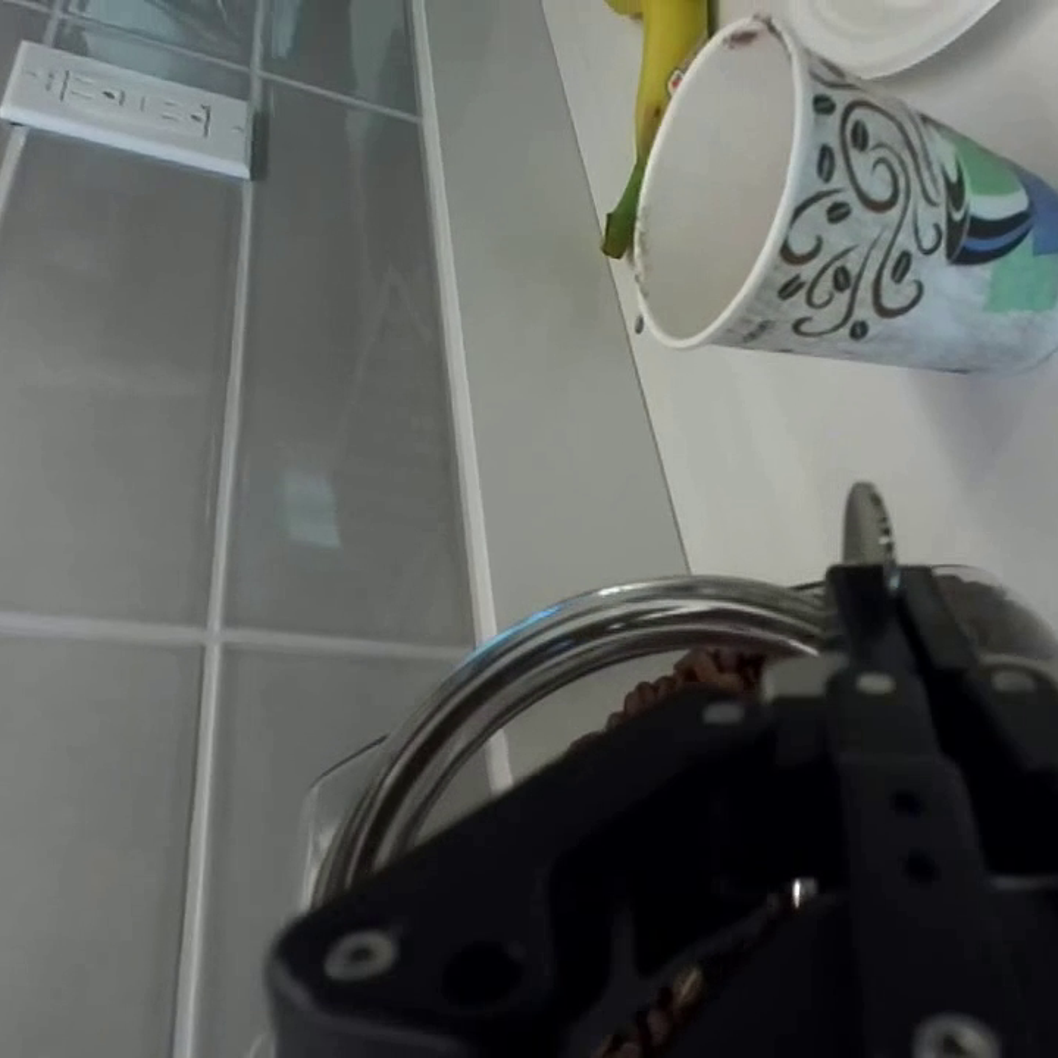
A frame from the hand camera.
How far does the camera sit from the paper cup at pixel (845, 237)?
~266 millimetres
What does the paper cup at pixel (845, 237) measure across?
~70 millimetres
